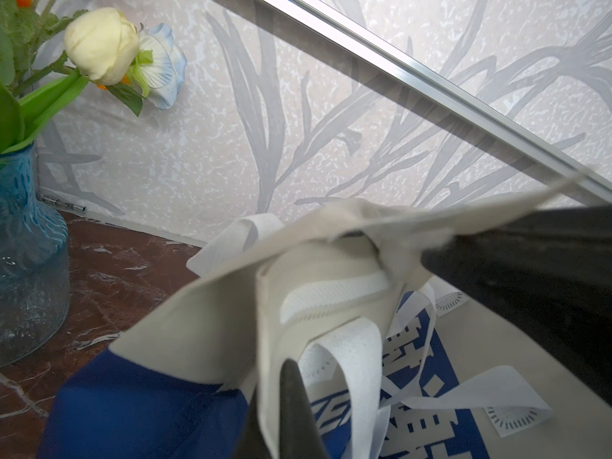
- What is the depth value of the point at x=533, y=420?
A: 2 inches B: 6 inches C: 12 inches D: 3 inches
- B
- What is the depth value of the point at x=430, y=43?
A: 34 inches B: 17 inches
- B
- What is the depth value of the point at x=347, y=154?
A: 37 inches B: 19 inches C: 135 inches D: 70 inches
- B
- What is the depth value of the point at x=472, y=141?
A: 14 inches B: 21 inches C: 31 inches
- B
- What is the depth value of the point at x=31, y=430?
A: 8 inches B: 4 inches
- A
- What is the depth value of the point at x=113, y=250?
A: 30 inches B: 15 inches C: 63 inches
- B
